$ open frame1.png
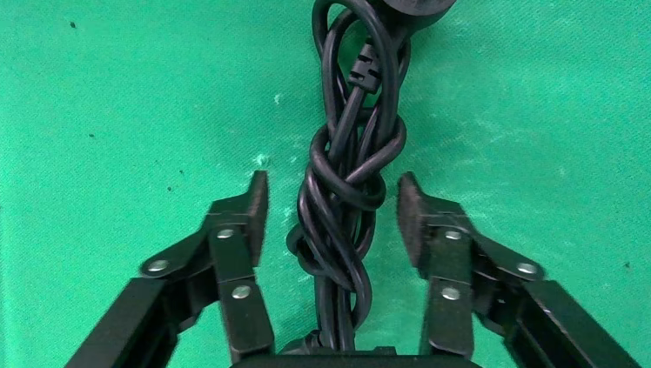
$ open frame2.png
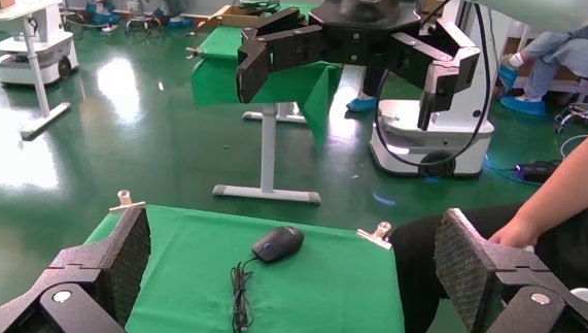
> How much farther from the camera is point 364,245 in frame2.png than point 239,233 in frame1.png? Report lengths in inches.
30 inches
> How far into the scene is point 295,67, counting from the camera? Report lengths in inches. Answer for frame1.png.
roughly 7 inches
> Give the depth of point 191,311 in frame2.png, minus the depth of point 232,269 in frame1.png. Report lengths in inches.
23 inches
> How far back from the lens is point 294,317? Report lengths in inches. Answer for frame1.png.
roughly 8 inches
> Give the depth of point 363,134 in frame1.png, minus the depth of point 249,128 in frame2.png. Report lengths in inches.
-108 inches
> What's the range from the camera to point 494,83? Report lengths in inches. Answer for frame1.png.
roughly 7 inches
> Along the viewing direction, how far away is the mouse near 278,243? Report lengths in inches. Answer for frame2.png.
roughly 32 inches
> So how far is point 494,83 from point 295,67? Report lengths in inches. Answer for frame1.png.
roughly 4 inches
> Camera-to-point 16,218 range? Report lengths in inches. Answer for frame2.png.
roughly 76 inches
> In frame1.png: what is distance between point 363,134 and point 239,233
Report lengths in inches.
roughly 3 inches
